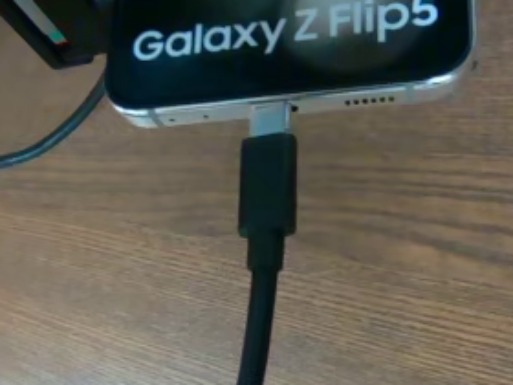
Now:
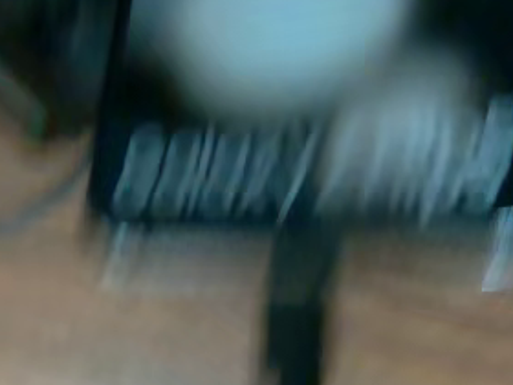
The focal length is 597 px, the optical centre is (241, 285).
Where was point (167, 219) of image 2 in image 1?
moved
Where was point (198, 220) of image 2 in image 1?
moved
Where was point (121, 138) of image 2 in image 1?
moved
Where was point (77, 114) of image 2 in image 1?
moved
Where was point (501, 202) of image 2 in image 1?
moved
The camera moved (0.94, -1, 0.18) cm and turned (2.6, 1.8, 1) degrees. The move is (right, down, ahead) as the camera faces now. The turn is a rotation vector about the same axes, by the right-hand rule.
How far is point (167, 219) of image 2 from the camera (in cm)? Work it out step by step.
Same point in image 1: it moved, so can't triangulate
Estimated depth ~ 9.7 cm
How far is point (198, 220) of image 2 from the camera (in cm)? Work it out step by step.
Same point in image 1: it moved, so can't triangulate
Estimated depth ~ 9.7 cm
